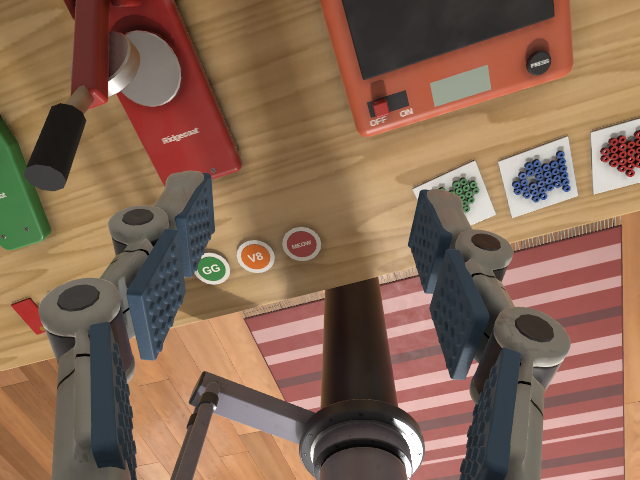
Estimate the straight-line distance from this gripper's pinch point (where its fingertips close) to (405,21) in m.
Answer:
0.342

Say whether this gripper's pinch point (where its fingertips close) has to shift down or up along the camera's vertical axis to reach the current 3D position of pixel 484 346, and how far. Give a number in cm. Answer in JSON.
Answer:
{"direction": "down", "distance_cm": 2.9}

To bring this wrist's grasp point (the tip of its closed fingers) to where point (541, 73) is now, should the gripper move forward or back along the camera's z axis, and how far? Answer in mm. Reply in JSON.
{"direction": "forward", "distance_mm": 282}

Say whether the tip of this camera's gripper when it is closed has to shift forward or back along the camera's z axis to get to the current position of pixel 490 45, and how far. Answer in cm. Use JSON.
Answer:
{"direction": "forward", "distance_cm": 28.0}

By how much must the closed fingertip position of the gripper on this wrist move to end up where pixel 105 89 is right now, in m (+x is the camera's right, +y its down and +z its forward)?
(-0.169, -0.118, 0.215)

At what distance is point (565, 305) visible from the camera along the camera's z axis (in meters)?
1.553

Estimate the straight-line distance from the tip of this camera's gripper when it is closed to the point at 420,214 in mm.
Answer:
35

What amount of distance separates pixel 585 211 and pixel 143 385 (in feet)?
5.772

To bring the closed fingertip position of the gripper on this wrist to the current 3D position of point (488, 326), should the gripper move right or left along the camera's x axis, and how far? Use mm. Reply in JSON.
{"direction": "right", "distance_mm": 43}

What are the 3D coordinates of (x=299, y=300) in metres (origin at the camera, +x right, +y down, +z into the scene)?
(-0.073, 0.216, 1.587)

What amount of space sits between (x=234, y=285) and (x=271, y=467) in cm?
172.6

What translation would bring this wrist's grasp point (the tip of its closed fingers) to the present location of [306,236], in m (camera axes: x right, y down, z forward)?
(-0.015, -0.002, 0.434)

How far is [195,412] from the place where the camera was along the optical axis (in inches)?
23.02

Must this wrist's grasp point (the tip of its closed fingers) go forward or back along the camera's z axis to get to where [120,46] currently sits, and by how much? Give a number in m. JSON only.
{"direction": "forward", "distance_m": 0.237}

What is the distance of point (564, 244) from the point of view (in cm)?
144.0

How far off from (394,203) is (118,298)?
484 millimetres

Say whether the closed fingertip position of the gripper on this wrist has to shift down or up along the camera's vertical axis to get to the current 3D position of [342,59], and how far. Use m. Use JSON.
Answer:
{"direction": "up", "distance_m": 0.173}

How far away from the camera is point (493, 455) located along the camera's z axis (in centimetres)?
7.0

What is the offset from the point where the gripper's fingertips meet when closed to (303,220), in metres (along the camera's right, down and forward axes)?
(-0.019, -0.023, 0.429)

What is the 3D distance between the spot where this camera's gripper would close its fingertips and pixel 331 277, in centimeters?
47.2
